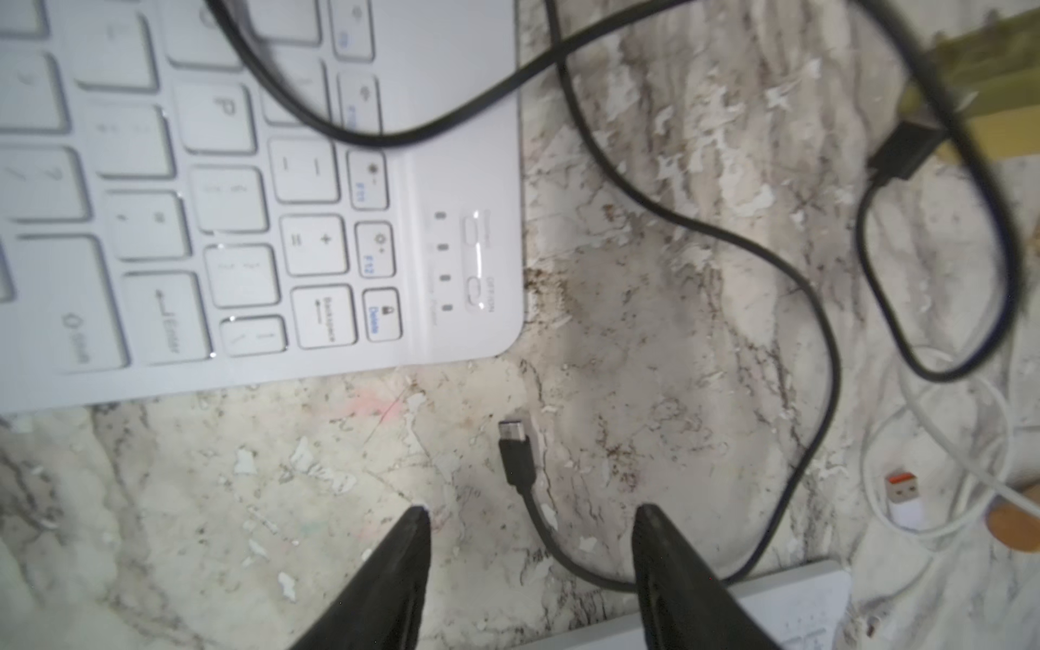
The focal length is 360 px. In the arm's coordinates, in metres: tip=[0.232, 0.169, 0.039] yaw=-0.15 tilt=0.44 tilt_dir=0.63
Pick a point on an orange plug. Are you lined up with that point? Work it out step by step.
Orange plug: at (903, 489)
Where the gripper would land: (498, 471)
Gap right in the image ≈ 0.219 m
Gap up in the image ≈ -0.047 m
Image right, in the arm's axes = (cos(yaw), sin(yaw)) = (cos(-0.15), sin(-0.15)) = (0.989, -0.149)
Image up, in the arm's axes = (-sin(yaw), cos(yaw)) = (0.149, 0.989)
Move = gap right × image right + gap up × image up = 0.219 × (0.989, -0.149) + (-0.047) × (0.149, 0.989) = (0.210, -0.079) m
Target = tip + move = (0.232, 0.169) + (0.210, -0.079) = (0.442, 0.090) m
Length of the move = √(0.210² + (-0.079)²) = 0.224 m
Lined up (within 0.02 m)? 0.224 ≥ 0.02, so no
